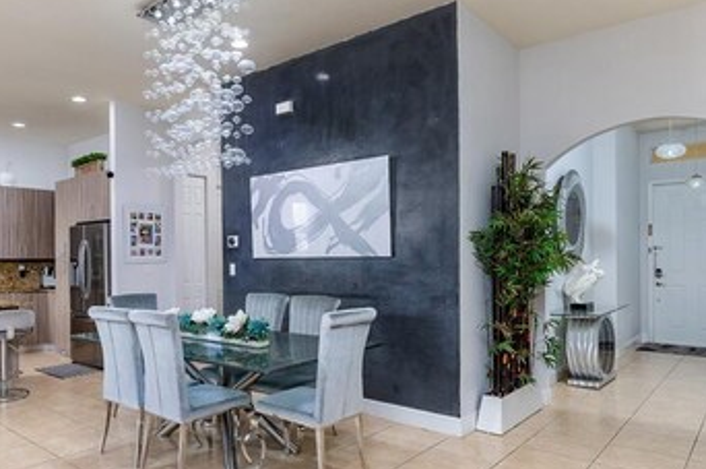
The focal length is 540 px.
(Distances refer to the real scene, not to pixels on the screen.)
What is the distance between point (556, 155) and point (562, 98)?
48 centimetres

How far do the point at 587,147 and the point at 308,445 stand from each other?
5048 millimetres

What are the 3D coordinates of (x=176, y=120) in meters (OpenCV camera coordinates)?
(-1.33, -0.84, 3.89)

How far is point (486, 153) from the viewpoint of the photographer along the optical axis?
433 cm

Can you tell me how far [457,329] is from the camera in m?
3.96

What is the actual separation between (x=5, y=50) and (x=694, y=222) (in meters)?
8.34

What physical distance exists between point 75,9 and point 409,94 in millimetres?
2484

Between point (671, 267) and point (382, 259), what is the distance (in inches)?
215

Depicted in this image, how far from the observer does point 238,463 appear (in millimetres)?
3280

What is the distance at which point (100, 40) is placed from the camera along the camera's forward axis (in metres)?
4.16

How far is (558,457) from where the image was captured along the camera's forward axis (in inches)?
141

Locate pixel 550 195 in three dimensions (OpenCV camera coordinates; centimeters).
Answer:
(144, -28, 427)

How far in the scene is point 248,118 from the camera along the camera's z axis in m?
5.23

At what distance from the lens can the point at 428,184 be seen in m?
4.12

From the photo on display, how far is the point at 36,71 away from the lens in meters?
4.78

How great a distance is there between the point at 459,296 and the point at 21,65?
428cm

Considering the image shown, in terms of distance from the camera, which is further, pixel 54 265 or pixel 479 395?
pixel 54 265

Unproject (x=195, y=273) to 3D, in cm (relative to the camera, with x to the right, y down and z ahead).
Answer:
(-211, 52, 684)

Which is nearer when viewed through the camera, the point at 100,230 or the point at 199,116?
the point at 199,116

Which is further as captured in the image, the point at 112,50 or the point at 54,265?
the point at 54,265

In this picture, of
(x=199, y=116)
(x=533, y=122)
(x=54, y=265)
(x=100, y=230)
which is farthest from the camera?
(x=54, y=265)

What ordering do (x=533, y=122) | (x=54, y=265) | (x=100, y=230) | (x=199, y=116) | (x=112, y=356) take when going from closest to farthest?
(x=112, y=356) < (x=199, y=116) < (x=533, y=122) < (x=100, y=230) < (x=54, y=265)

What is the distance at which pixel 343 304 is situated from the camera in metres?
4.48
